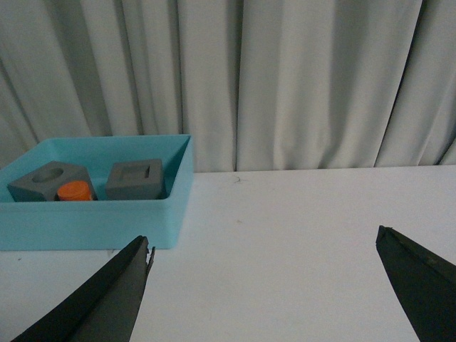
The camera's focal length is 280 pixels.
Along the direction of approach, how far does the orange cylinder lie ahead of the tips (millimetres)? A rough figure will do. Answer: 309 millimeters
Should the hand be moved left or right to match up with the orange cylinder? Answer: left
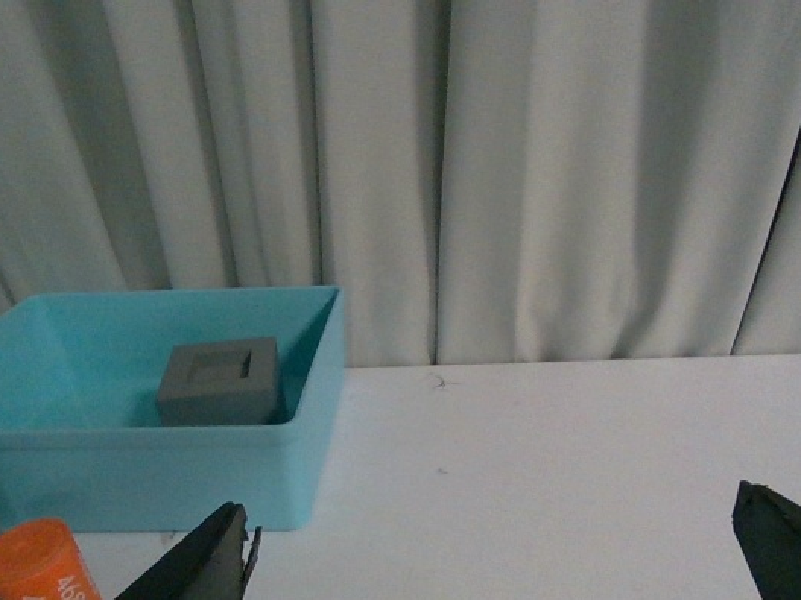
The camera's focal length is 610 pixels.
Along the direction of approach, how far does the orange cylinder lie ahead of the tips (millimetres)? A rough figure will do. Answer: 157 millimeters
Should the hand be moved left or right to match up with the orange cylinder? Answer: left
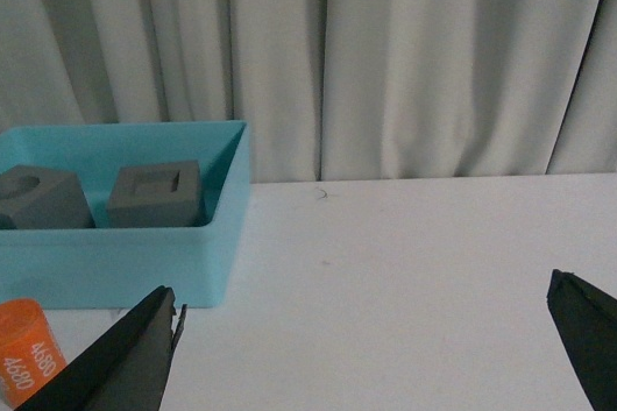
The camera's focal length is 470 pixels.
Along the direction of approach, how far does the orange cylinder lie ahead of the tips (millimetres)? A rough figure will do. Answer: 158 millimeters
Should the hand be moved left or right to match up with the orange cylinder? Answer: left
